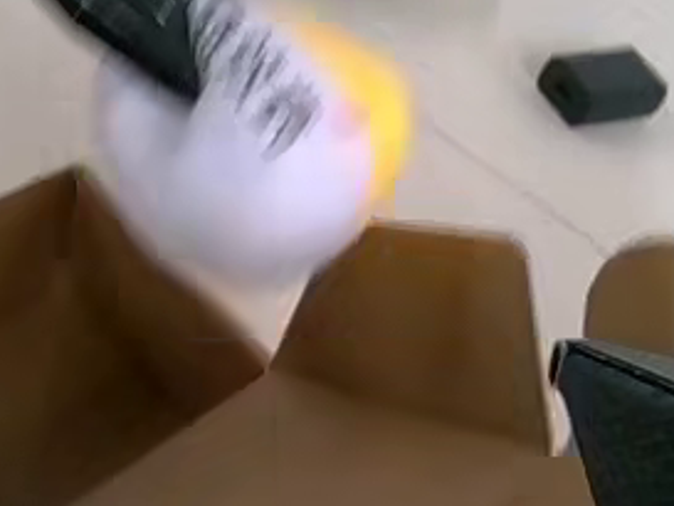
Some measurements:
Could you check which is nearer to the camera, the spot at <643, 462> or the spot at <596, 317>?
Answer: the spot at <643, 462>
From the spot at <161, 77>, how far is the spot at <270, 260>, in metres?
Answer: approx. 0.042 metres
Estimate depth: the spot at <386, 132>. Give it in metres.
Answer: approx. 0.199 metres
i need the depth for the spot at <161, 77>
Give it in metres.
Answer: approx. 0.190 metres
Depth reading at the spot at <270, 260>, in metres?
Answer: approx. 0.196 metres
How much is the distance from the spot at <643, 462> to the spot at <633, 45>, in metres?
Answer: approx. 0.479 metres
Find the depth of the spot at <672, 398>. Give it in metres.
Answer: approx. 0.085 metres
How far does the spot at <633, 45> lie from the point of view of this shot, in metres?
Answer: approx. 0.536 metres
